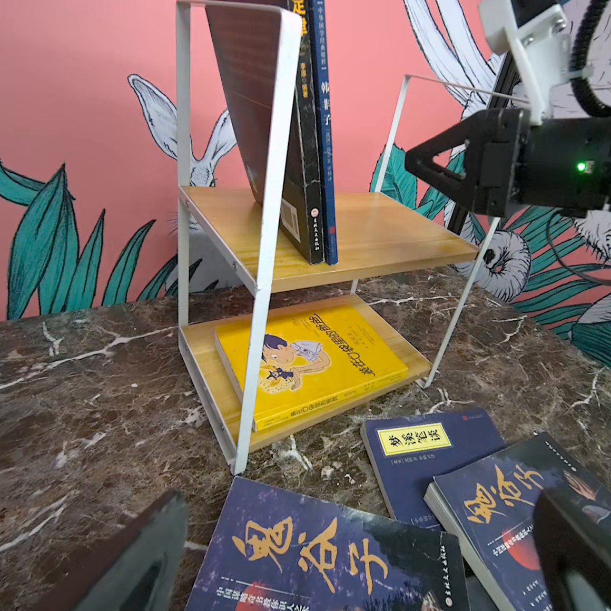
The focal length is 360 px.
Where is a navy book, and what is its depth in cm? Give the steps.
Position in the image: (309, 564)
Opposite edges: (206, 554), (460, 554)
Apparent size = 460 - 206 = 254 px
Physical size ≈ 21.1 cm
Depth = focal length · physical size / apparent size = 360 · 21.1 / 254 = 29.9 cm
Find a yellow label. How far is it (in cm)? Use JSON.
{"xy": [421, 437], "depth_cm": 43.4}
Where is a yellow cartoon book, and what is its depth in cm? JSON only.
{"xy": [330, 361], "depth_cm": 44.8}
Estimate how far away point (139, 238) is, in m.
0.517
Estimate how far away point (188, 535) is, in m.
0.306
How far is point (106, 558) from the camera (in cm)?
6.9
